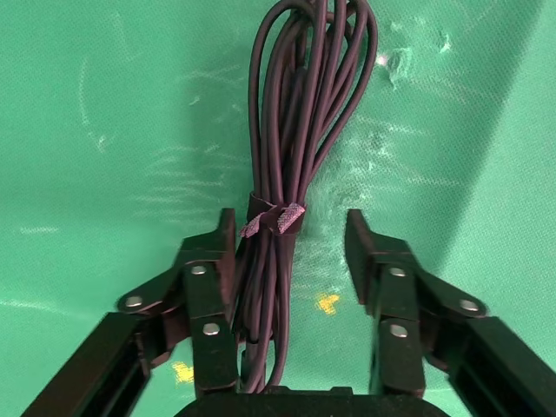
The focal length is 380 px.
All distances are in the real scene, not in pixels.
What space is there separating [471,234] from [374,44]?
10.0 cm

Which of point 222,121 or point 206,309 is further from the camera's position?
point 222,121

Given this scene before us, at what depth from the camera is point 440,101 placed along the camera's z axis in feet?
0.554

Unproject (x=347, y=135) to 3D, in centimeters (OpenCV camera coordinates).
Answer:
(3.1, -3.3, 17.3)

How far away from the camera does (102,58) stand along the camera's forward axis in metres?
0.165

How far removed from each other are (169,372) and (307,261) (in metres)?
0.097

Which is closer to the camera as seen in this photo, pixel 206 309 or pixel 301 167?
pixel 206 309

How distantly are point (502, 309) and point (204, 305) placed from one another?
0.537ft

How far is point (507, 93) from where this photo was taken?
0.168 meters

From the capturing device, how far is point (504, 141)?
173 millimetres

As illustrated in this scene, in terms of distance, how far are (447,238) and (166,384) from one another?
0.166m

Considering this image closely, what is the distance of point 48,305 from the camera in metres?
0.193

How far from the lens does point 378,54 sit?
0.164 meters

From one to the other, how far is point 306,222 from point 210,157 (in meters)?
0.055

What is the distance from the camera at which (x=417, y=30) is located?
0.162 meters

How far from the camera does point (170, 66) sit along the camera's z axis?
16.6 centimetres

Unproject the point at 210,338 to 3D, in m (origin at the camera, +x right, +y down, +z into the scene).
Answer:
(-0.017, 0.032, 0.092)

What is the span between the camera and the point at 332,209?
181mm

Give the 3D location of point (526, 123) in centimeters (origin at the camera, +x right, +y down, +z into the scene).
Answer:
(11.2, -3.8, 17.1)

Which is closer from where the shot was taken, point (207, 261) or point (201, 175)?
point (207, 261)

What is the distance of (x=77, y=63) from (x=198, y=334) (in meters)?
0.138
